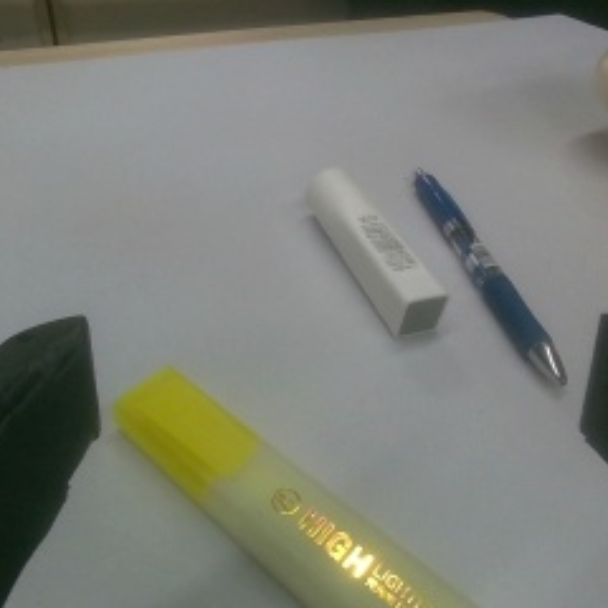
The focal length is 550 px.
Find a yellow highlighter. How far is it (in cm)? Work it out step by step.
Location: (320, 551)
Edge pixels: (255, 557), (314, 481)
Apparent size = sqrt((314 - 255)^2 + (557 - 481)^2) = 96 px
Physical size: about 2.3 cm
Depth = focal length * physical size / apparent size = 550 * 2.3 / 96 = 13.2 cm
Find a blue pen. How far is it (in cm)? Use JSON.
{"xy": [523, 328], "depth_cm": 20.4}
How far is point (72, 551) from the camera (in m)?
0.137
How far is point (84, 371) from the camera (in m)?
0.084
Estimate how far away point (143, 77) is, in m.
0.377
